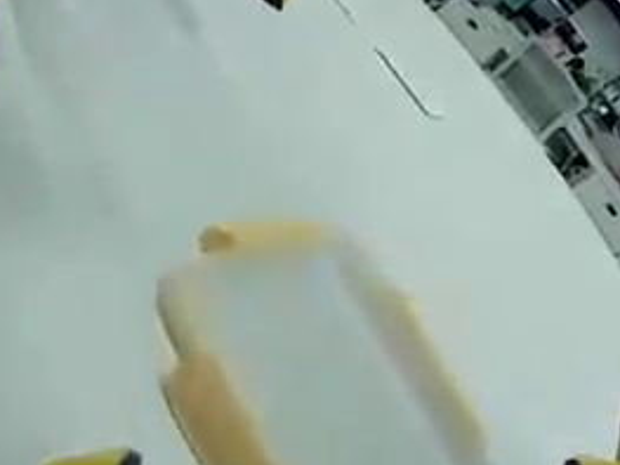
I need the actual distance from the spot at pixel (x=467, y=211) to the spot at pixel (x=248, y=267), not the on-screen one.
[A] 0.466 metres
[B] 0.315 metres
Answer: B
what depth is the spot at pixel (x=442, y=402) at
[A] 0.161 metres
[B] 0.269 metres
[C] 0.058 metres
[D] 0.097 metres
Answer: B
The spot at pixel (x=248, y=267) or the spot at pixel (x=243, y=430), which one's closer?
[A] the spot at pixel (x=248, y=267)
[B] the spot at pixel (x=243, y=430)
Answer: B
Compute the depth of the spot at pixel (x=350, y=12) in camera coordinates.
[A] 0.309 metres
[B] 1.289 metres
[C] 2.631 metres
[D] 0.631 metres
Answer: D
